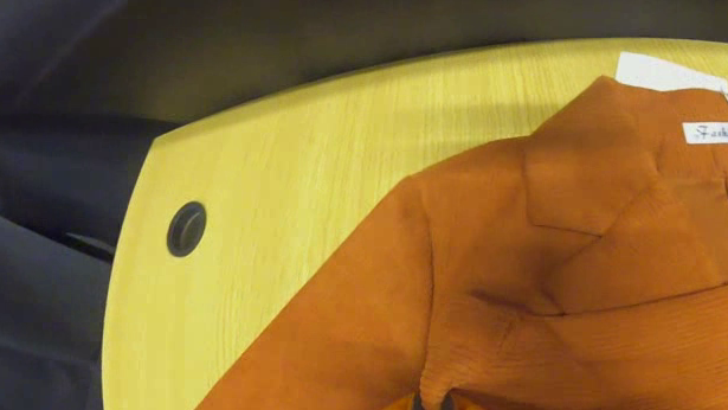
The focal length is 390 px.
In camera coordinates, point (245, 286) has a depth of 26.5 centimeters.
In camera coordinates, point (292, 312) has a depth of 23.1 centimeters.
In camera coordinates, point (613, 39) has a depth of 22.6 centimeters.
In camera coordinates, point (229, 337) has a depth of 25.2 centimeters.
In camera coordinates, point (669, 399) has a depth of 10.9 centimeters.
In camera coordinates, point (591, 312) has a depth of 15.3 centimeters.
